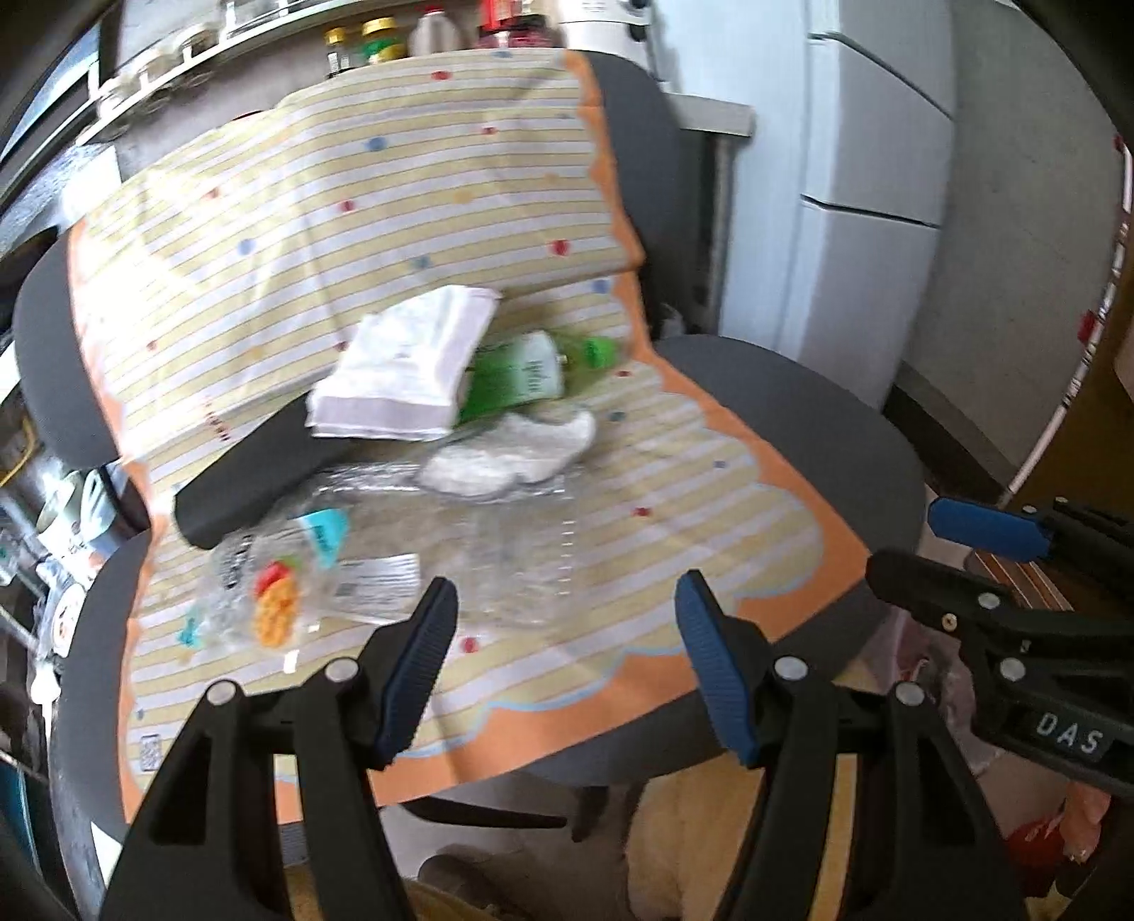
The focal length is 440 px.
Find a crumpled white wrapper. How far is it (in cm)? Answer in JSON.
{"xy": [507, 453], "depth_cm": 29.6}
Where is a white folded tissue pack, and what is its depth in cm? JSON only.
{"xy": [407, 365], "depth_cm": 32.4}
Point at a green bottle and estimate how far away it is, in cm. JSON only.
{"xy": [528, 373], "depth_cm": 36.0}
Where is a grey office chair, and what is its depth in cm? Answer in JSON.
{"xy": [801, 396], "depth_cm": 36.5}
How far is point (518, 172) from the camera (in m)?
0.32
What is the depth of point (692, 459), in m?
0.33
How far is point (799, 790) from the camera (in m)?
0.04
